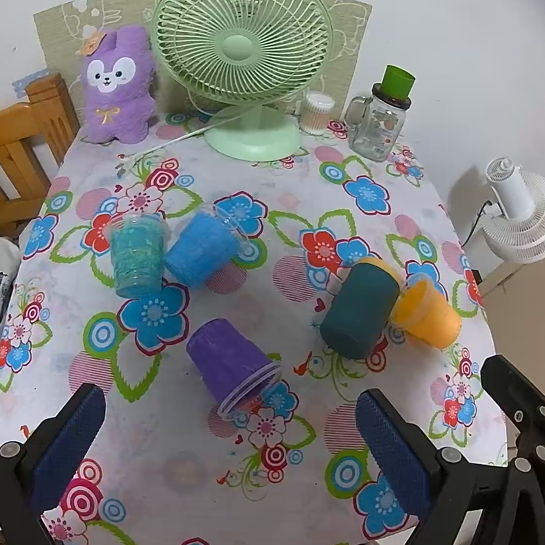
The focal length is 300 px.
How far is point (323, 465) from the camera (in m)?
0.275
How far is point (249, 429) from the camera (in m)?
0.293
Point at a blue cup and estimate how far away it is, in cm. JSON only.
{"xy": [201, 249], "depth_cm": 31.6}
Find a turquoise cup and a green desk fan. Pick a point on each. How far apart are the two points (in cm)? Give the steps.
Turquoise cup: pixel (136, 253), depth ≈ 31.0 cm
Green desk fan: pixel (243, 49), depth ≈ 25.3 cm
Offset in the image plane ≈ 25.7 cm
Depth offset = 31.0 - 25.3 = 5.7 cm
Total distance = sqrt(offset in the image plane^2 + depth offset^2) = sqrt(25.7^2 + 5.7^2) = 26.3 cm
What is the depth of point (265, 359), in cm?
25.5
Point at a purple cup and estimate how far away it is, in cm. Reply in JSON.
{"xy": [227, 367], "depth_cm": 25.6}
